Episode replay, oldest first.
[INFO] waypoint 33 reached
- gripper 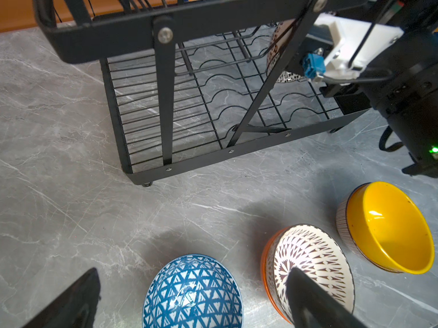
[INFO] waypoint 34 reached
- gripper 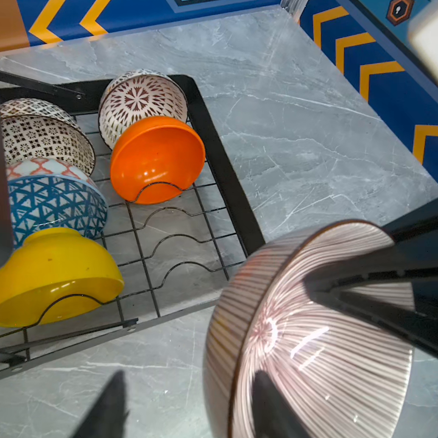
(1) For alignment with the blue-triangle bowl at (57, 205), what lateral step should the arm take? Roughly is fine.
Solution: left 12 centimeters
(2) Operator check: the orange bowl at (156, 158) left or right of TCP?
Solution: left
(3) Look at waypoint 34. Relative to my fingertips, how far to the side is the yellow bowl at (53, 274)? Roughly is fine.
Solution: left 10 centimeters
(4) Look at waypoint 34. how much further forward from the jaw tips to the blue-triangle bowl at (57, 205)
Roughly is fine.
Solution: about 17 centimeters
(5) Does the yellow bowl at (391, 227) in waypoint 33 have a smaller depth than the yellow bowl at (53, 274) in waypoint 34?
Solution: no
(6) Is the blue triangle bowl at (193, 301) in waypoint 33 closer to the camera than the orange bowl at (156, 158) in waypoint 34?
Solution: yes
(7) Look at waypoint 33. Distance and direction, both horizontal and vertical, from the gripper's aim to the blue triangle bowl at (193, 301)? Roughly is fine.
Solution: left 0 centimeters, then down 18 centimeters
